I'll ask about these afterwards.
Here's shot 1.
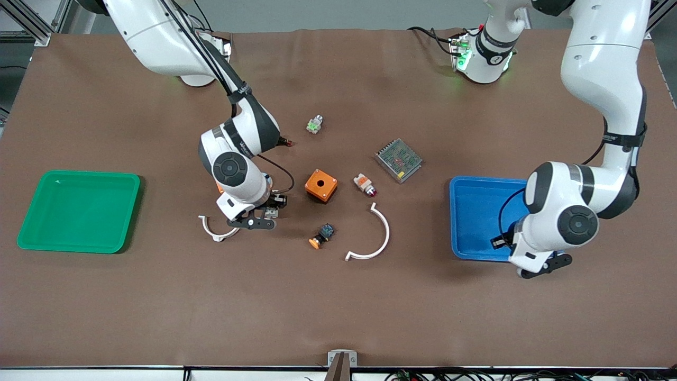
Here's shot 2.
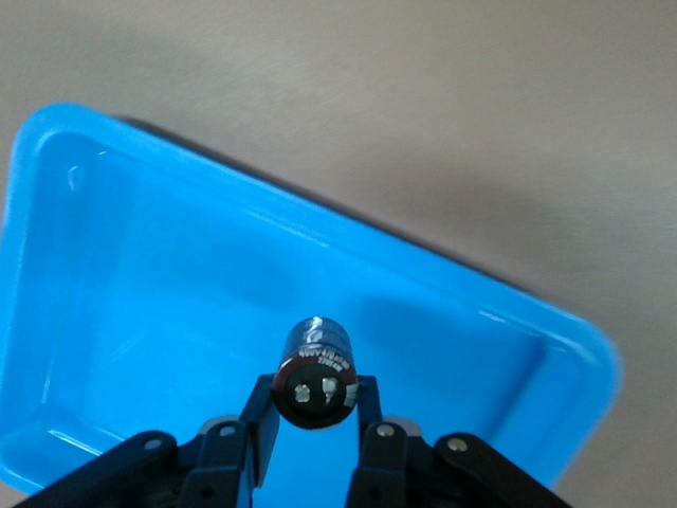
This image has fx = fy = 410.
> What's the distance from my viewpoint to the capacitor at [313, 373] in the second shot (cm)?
14.4 cm
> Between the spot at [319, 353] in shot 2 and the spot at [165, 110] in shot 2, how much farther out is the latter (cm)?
7.8 cm
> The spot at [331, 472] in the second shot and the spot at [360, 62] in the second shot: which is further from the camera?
The spot at [331, 472] in the second shot
